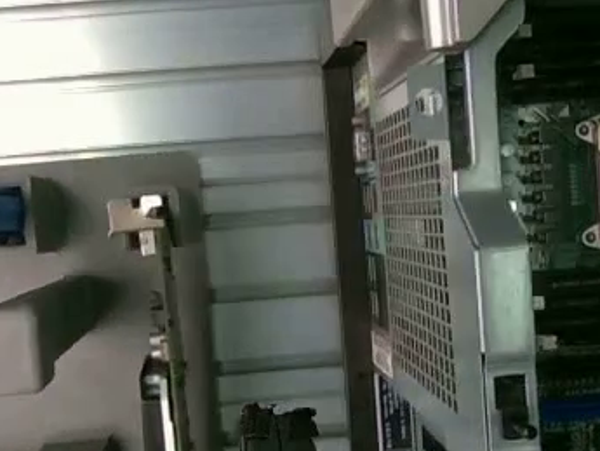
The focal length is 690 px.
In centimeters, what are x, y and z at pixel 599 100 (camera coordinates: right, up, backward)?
(15.6, 6.6, -37.2)

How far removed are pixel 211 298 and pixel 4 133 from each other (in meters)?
0.142

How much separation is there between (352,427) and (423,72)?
0.208 m

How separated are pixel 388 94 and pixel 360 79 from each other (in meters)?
0.050

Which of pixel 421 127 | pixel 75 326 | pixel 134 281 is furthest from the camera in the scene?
pixel 134 281

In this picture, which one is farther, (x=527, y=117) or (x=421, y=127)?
(x=527, y=117)

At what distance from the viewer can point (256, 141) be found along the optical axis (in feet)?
1.207

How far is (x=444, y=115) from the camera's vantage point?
8.85 inches

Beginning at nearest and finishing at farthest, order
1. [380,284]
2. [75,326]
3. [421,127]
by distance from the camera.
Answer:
[421,127] → [75,326] → [380,284]

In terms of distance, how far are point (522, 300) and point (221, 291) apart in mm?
191

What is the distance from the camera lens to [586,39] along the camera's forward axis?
370 mm

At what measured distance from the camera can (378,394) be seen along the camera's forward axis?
0.364 m

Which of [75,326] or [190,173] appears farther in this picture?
[190,173]

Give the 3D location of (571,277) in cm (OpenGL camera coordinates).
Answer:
(14.1, -2.7, -37.2)

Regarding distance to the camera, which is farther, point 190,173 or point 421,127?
point 190,173

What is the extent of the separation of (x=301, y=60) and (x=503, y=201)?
177mm

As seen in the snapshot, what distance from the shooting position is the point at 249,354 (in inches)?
14.61

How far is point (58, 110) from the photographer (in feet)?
1.169

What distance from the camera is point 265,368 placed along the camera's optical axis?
37.2cm

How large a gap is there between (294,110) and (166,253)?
0.391 feet

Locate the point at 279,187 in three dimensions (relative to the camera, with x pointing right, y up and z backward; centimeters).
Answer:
(-1.2, 2.1, -37.0)

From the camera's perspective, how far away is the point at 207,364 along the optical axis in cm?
36.7

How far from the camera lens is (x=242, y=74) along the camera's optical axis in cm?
36.6
